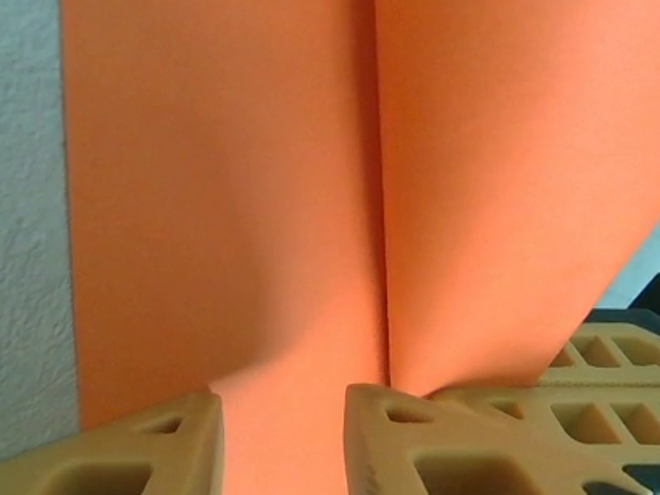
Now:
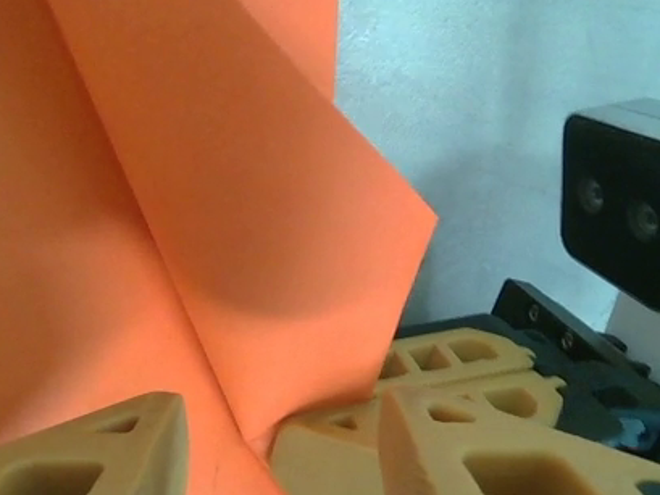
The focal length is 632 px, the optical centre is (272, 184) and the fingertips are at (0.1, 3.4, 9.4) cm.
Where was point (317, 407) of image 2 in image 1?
[472, 385]
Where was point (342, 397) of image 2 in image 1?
[503, 379]
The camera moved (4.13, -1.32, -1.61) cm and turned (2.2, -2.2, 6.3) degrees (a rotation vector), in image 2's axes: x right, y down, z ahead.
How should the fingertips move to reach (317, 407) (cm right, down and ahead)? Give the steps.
Same point in image 1: (472, 385)
Lens distortion: small
Without the rotation = (472, 385) rotated by (-2.2, 2.2, -6.3) degrees = (525, 390)
Shift in x = 525 - 317 = 208 px
Pixels from centre = 525 - 272 = 253 px
Depth = (focal length · move right - pixels from centre · move ahead) / shift = (632 · 4.13 - 253 · (-1.61)) / 208 = (2610.16 - (-407.33)) / 208 = 3017.49 / 208 = 14.5 cm
Right of the camera = (x - centre x) · depth / focal length = (317 - 272) · 14.5 / 632 = 1.0 cm
Down from the camera = (y - centre y) · depth / focal length = (407 - 184) · 14.5 / 632 = 5.1 cm
Offset = (right, down, depth) - fingertips = (1.0, 5.1, 14.5) - (0.1, 3.4, 9.4) = (0.9, 1.7, 5.1) cm
Between the fingers? no
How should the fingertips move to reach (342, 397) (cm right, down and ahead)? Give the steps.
Same point in image 1: (503, 379)
Lens distortion: small
Without the rotation = (503, 379) rotated by (-2.2, 2.2, -6.3) degrees = (556, 380)
Shift in x = 556 - 342 = 214 px
Pixels from centre = 556 - 272 = 284 px
Depth = (focal length · move right - pixels from centre · move ahead) / shift = (632 · 4.13 - 284 · (-1.61)) / 214 = (2610.16 - (-457.24)) / 214 = 3067.4 / 214 = 14.3 cm
Right of the camera = (x - centre x) · depth / focal length = (342 - 272) · 14.3 / 632 = 1.6 cm
Down from the camera = (y - centre y) · depth / focal length = (397 - 184) · 14.3 / 632 = 4.8 cm
Offset = (right, down, depth) - fingertips = (1.6, 4.8, 14.3) - (0.1, 3.4, 9.4) = (1.5, 1.4, 4.9) cm
Between the fingers? no
